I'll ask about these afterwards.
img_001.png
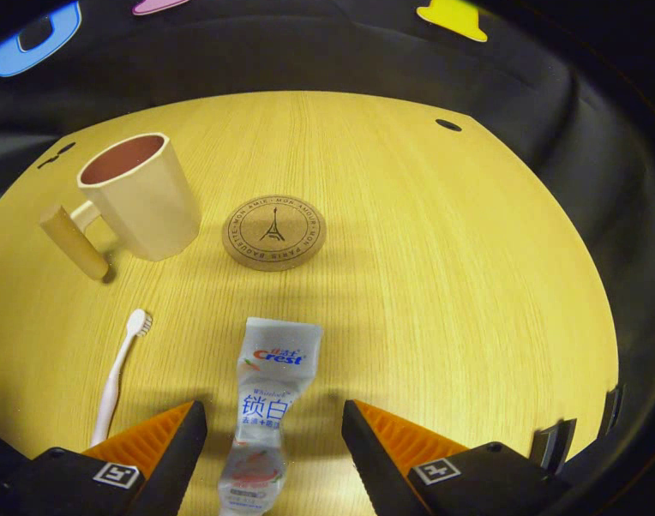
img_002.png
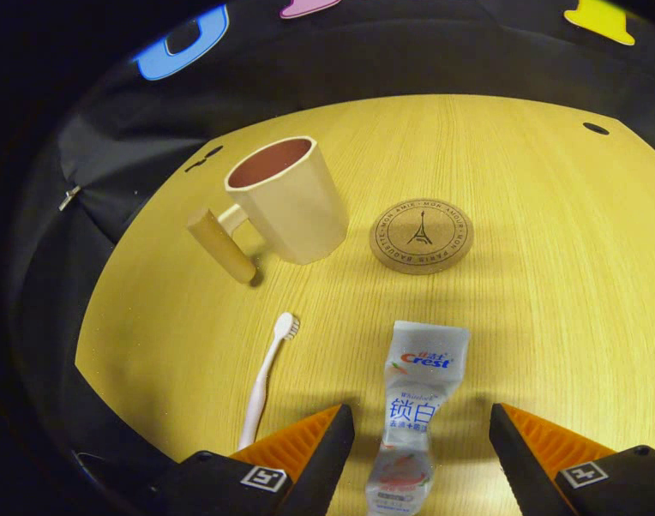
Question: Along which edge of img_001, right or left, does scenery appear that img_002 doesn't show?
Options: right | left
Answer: right

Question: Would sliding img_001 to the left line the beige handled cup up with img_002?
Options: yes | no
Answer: no

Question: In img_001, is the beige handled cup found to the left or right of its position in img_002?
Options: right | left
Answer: left

